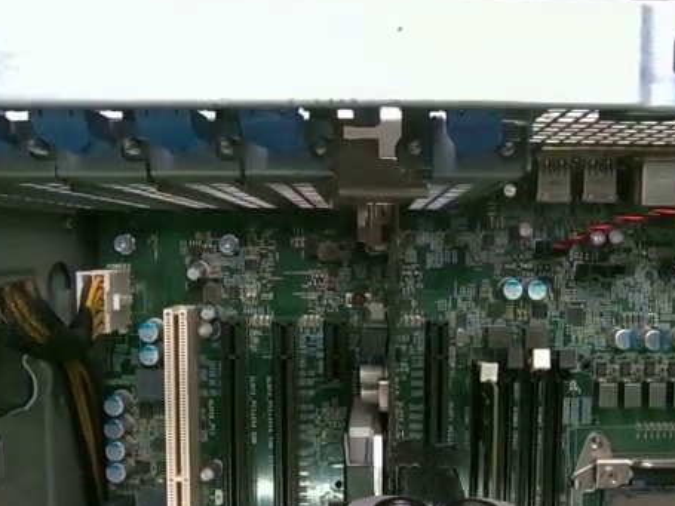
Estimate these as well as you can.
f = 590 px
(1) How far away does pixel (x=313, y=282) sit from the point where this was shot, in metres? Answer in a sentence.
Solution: I'd estimate 0.239 m.
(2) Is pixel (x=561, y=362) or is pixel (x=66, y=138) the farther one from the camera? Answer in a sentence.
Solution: Pixel (x=561, y=362) is farther.
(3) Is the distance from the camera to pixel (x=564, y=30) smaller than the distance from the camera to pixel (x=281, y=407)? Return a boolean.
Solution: True
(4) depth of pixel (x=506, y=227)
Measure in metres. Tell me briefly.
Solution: 0.234 m from the camera.
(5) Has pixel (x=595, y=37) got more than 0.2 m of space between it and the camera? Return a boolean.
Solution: False
